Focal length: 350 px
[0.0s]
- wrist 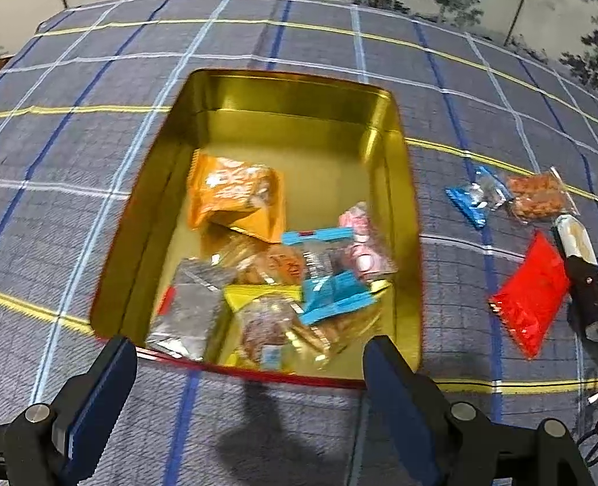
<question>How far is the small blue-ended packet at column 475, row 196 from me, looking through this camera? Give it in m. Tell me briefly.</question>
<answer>Looks like 0.272 m.</answer>
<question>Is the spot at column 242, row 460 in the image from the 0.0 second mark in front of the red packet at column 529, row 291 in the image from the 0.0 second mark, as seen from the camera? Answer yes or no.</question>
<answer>yes</answer>
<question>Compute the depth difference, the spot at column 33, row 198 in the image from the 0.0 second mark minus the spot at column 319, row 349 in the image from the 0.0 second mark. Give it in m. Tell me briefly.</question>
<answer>by 0.051 m</answer>
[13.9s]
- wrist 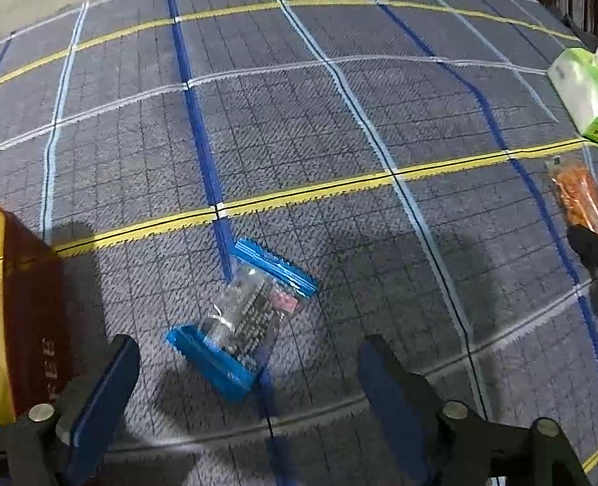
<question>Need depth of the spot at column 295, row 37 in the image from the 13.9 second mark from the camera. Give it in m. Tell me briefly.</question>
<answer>About 0.258 m.</answer>
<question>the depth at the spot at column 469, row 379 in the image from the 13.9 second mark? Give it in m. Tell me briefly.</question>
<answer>Somewhere near 0.153 m.</answer>
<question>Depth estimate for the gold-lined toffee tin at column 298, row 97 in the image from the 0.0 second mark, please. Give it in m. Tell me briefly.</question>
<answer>About 0.294 m from the camera.</answer>
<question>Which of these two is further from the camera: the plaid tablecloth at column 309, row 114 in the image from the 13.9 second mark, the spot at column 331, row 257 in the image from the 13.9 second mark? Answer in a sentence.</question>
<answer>The plaid tablecloth at column 309, row 114 in the image from the 13.9 second mark is further away.</answer>
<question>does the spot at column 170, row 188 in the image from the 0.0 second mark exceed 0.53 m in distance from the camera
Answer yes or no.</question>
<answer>no</answer>
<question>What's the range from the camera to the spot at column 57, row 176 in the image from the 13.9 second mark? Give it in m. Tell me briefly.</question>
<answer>Somewhere near 0.182 m.</answer>
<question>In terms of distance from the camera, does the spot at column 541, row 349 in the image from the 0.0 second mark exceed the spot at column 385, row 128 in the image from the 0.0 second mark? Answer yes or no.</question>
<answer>no</answer>
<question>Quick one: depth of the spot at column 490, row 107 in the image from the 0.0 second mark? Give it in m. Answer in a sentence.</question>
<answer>It's roughly 0.374 m from the lens.</answer>
